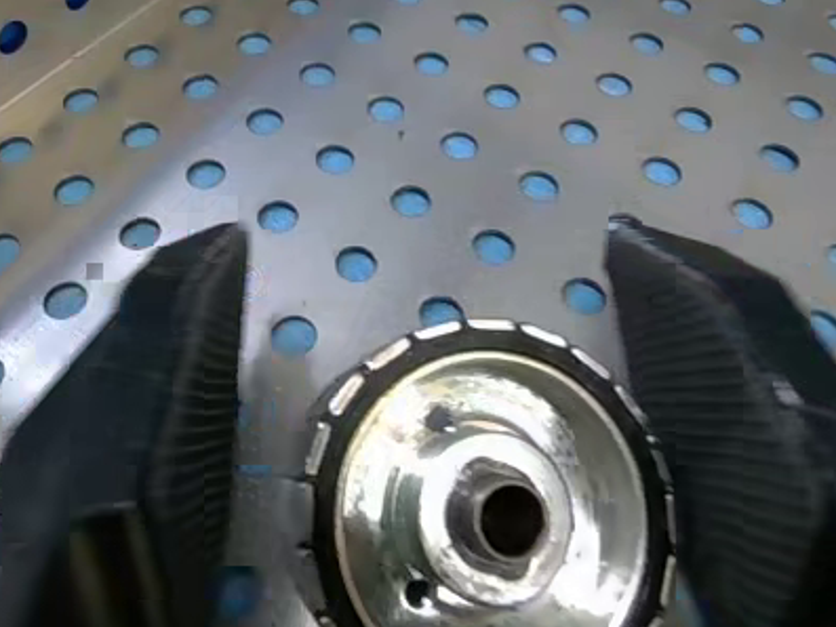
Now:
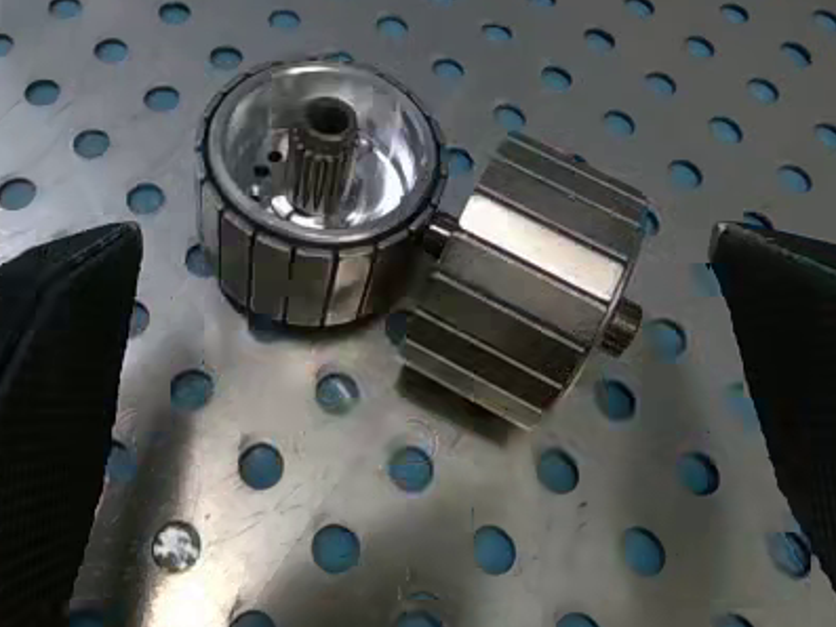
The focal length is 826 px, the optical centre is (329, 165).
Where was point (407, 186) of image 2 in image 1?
moved
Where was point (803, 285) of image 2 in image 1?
on the gripper
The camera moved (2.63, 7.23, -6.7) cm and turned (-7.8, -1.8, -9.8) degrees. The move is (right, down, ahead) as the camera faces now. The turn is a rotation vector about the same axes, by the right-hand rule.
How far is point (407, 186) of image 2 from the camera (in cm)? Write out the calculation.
In image 1: it moved, so can't triangulate
Depth ≈ 10.5 cm
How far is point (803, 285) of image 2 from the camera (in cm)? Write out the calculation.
In image 1: it moves with the camera, so can't triangulate
Depth ≈ 8.3 cm
